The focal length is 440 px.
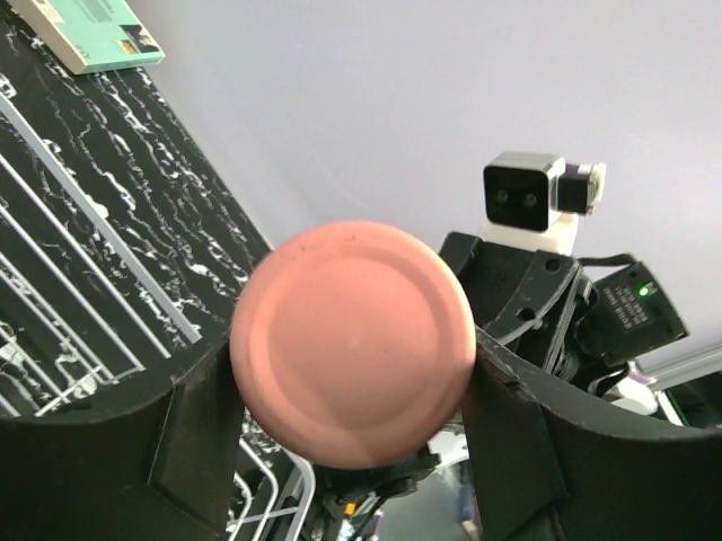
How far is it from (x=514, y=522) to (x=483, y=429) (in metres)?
0.02

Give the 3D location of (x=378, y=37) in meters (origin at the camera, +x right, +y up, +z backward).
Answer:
(0.024, 0.360, -0.663)

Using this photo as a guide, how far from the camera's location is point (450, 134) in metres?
0.69

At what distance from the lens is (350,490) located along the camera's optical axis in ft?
1.78

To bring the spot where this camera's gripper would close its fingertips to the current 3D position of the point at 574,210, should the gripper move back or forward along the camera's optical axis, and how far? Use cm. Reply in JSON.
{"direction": "forward", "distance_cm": 10.7}

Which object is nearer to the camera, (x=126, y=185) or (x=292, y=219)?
(x=126, y=185)

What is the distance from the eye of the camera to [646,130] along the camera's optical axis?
64.0cm

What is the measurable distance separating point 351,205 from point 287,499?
468 millimetres

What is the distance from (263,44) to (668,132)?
0.63 metres

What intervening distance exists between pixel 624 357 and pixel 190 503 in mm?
288

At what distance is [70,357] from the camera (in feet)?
1.23

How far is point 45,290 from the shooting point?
38.5cm

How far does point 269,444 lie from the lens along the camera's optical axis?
0.52 meters

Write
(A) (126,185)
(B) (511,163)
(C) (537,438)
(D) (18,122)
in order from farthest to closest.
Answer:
(A) (126,185) → (D) (18,122) → (B) (511,163) → (C) (537,438)

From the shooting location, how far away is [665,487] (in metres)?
0.05

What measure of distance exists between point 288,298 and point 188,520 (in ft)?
0.16

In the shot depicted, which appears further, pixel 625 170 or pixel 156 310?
pixel 625 170

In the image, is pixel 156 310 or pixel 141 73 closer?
pixel 156 310

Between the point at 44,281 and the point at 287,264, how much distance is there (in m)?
0.39

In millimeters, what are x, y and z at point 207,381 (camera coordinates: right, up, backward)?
(-33, -23, -94)

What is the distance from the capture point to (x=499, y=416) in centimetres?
9.6

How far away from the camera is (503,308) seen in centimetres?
22.8

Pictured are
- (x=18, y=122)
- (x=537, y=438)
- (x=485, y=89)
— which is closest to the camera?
(x=537, y=438)

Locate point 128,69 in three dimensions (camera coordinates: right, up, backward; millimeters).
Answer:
(-345, 302, -640)

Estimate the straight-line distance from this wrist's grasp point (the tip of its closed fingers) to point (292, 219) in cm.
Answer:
66.7

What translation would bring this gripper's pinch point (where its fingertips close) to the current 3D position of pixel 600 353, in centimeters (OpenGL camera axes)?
(15.9, -3.3, -13.8)

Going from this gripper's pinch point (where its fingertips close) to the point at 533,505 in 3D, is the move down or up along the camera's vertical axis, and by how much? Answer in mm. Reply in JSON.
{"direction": "down", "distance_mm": 22}
